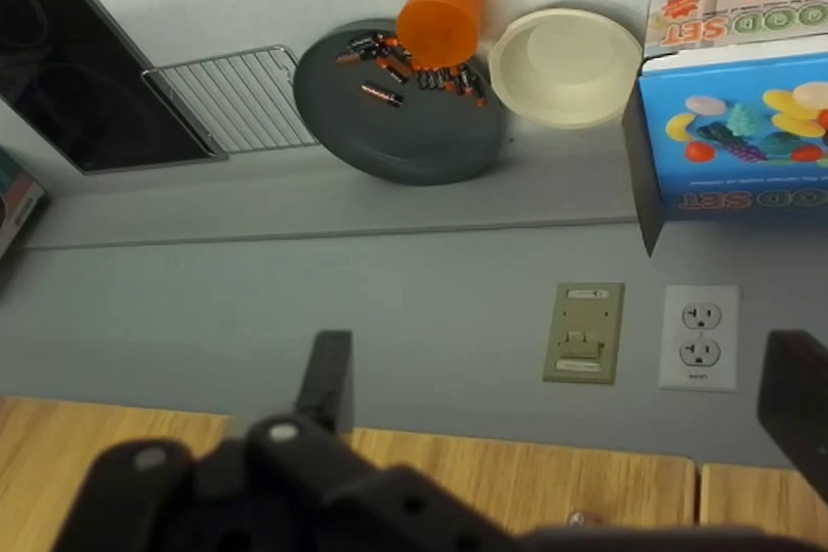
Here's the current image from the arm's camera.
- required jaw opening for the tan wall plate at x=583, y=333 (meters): 0.07
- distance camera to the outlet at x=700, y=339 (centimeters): 72
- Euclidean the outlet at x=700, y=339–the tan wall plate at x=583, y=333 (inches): 4
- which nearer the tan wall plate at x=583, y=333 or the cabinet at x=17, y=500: cabinet
